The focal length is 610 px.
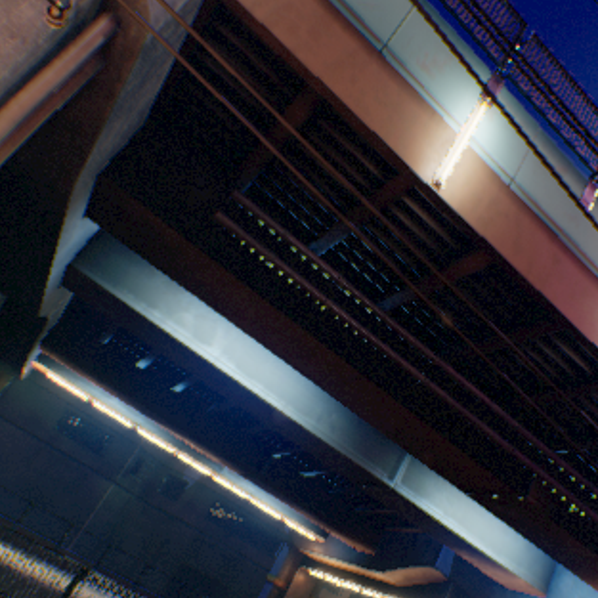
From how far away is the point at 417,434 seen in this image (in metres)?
12.8

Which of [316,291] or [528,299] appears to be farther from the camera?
[316,291]

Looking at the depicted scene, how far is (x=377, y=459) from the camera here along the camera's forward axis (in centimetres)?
1745

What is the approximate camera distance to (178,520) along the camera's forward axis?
45.8 metres

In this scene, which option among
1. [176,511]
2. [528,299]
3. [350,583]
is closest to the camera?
[528,299]

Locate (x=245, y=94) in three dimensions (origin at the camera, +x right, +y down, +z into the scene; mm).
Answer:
(-729, -3055, 9871)

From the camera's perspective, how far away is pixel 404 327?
1192cm

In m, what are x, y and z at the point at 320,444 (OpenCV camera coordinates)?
(0.69, 4.26, 17.44)

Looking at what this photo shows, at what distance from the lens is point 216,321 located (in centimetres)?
1649

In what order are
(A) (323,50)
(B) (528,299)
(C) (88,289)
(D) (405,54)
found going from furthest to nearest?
1. (C) (88,289)
2. (B) (528,299)
3. (D) (405,54)
4. (A) (323,50)

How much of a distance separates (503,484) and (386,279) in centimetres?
531

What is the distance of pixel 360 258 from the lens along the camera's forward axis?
11.7 meters

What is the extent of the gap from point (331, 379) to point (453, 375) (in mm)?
2556

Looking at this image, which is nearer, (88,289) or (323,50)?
(323,50)

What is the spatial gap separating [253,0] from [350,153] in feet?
7.97

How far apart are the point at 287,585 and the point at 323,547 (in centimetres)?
570

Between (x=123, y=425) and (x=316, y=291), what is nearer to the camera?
(x=316, y=291)

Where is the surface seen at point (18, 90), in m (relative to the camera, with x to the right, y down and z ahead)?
(-2.73, -2.02, 6.76)

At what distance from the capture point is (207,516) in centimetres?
4673

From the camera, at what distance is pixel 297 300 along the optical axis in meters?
11.5

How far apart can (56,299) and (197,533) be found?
3285 cm

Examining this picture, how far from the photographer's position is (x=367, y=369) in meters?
11.8

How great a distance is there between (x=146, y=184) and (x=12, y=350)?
17.1 meters
